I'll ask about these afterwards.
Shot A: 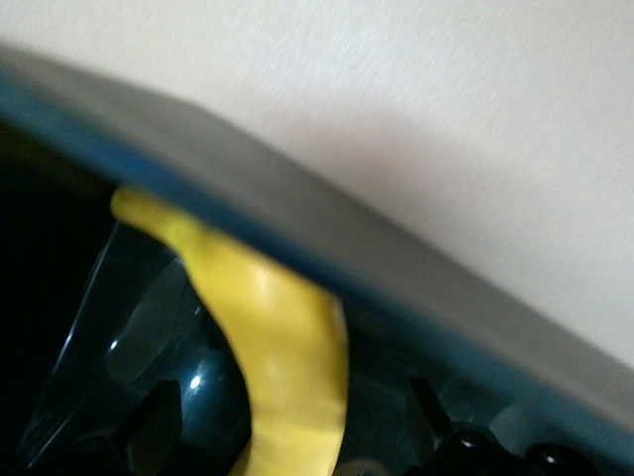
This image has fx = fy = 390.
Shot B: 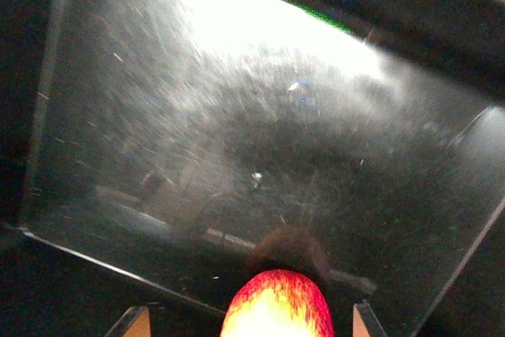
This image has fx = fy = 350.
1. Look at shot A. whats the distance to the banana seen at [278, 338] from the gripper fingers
0.051 meters
